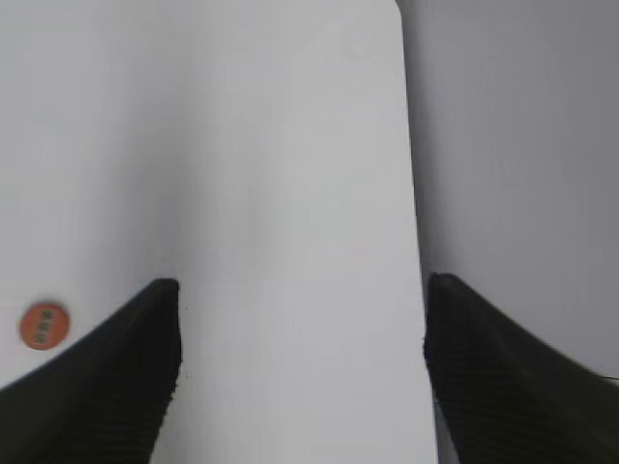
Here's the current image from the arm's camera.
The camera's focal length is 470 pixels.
so is the cap left of the tool tip or what
A: No
B: Yes

B: Yes

How far should the end effector advance along its axis to be level with the cap?
A: 151 millimetres
B: 92 millimetres
C: 56 millimetres
D: 34 millimetres

A: 151 millimetres

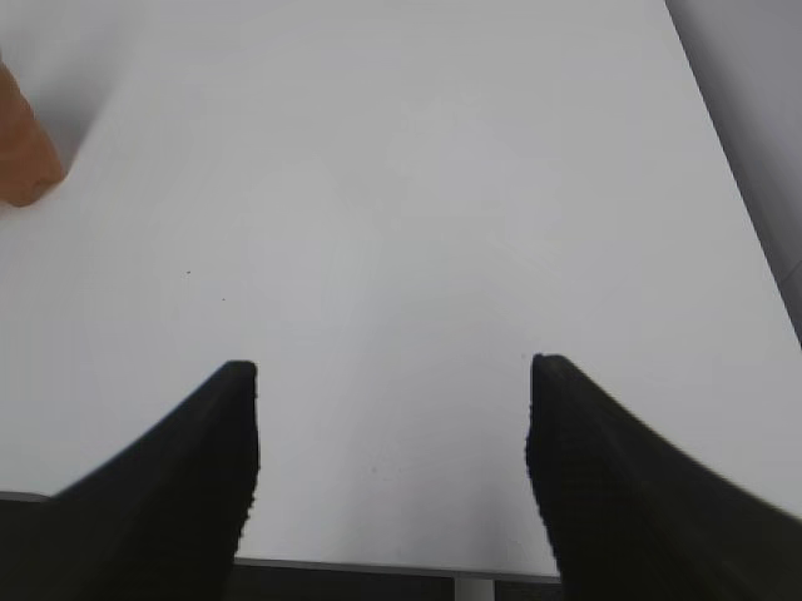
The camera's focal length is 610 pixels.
so is the bottle seen at (23, 143) left of the tool tip or what
A: No
B: Yes

B: Yes

How far should the end effector advance along its axis to be level with the bottle seen at (23, 143)?
A: 139 millimetres
B: 65 millimetres
C: 300 millimetres

C: 300 millimetres

